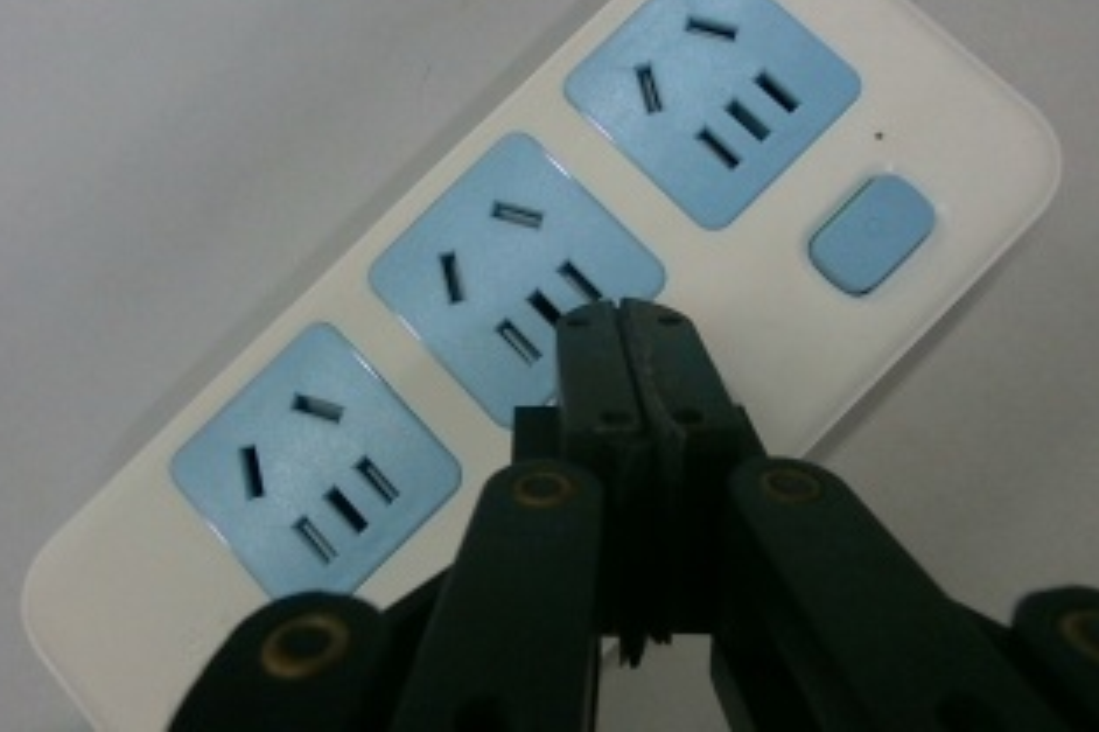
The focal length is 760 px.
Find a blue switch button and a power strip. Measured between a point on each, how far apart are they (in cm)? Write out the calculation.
Blue switch button: at (880, 229), depth ≈ 11.2 cm
Power strip: at (761, 162), depth ≈ 11.6 cm
Offset across the image ≈ 2.0 cm
Depth offset = 11.6 - 11.2 = 0.4 cm
Distance = √(offset across the image² + depth offset²) = √(2.0² + 0.4²) = 2.0 cm
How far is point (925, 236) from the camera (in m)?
0.112
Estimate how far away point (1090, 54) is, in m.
0.144
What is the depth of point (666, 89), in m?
0.119
